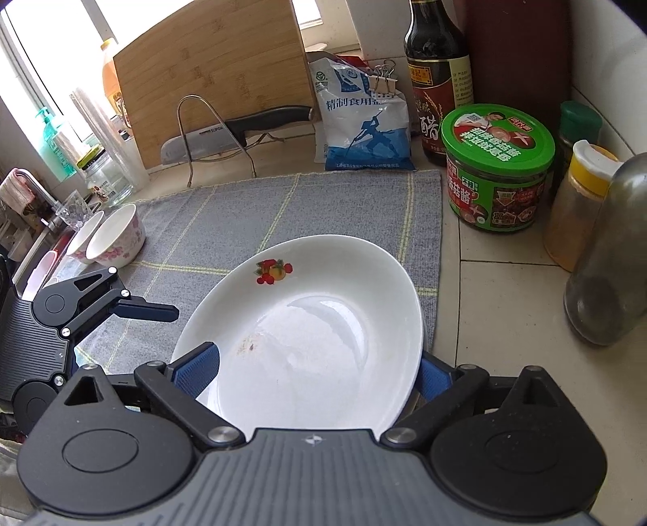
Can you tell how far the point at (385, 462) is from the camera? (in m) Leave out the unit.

0.047

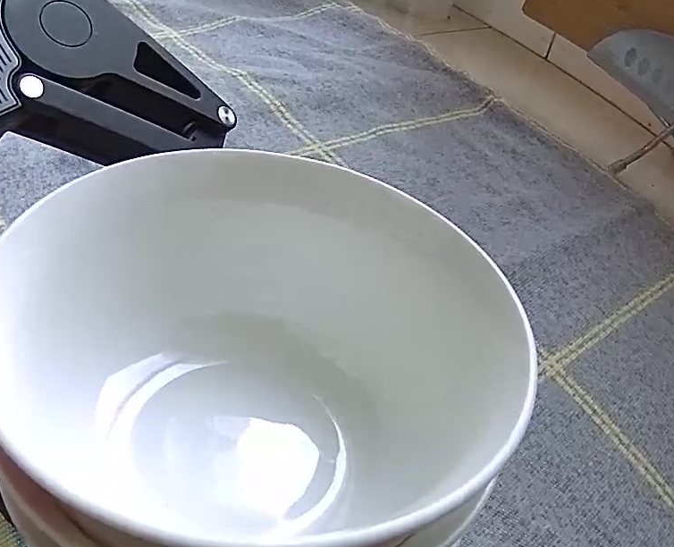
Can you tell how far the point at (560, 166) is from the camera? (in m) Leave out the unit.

0.369

